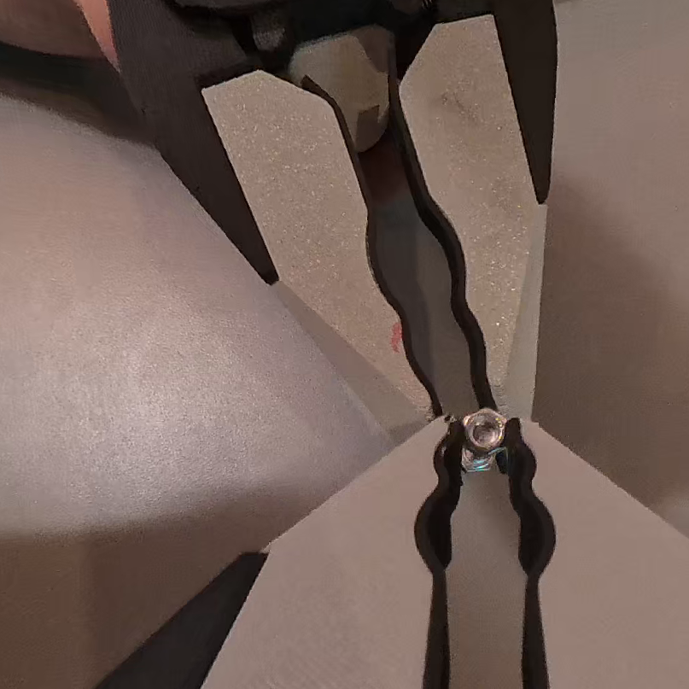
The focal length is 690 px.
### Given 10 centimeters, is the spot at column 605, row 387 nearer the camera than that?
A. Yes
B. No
B

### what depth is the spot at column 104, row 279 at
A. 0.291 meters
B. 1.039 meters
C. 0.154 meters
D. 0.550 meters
A

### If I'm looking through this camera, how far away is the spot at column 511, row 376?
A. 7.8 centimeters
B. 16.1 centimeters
B

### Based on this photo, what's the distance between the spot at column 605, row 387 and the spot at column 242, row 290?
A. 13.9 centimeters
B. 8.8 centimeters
A

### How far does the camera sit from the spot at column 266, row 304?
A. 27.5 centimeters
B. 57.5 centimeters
A

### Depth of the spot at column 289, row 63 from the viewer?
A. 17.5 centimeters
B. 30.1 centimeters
A

